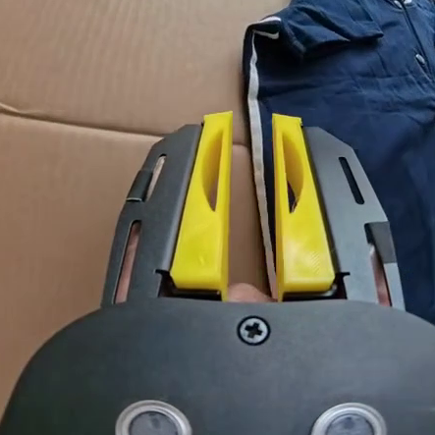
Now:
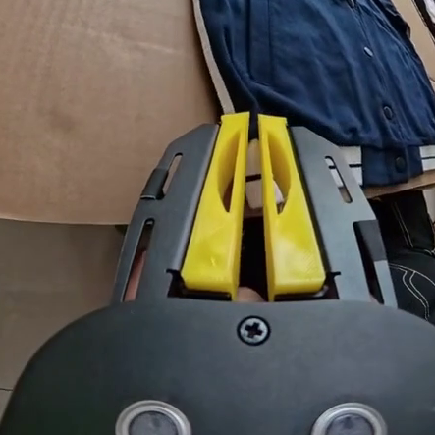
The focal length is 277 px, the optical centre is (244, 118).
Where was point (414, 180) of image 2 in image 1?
out of view
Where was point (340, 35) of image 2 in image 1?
[425, 190]
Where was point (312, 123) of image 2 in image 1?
hidden
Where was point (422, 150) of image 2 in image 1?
out of view
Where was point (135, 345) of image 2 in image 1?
on the gripper
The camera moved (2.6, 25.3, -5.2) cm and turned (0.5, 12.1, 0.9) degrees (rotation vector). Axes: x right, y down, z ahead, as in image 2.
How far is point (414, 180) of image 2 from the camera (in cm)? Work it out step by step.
Same point in image 1: out of view, so can't triangulate
Depth ~ 48.3 cm
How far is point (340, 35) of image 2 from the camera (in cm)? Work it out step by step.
Same point in image 1: (425, 190)
Lens distortion: too large to triangulate
Depth ~ 45.7 cm
